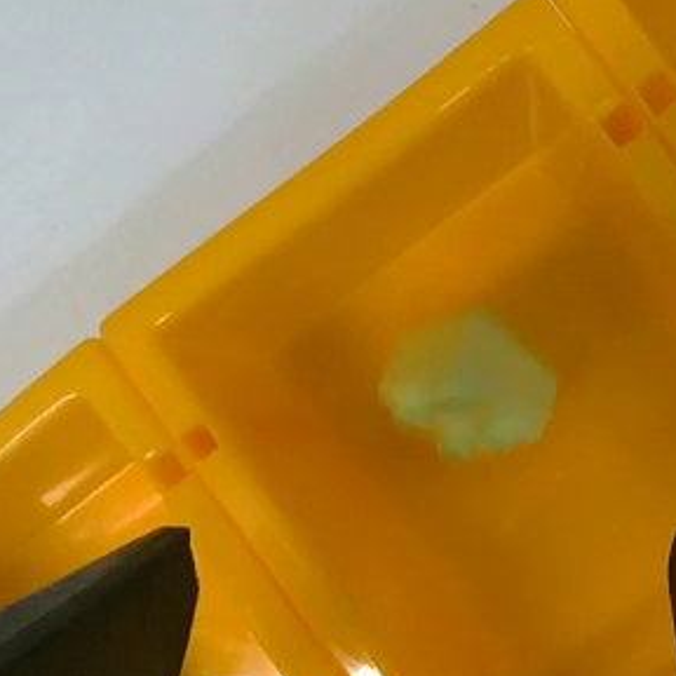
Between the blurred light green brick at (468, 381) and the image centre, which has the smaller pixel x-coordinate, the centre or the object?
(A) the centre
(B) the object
A
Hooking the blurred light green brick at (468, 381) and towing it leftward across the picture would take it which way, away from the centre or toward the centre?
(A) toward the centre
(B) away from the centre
A
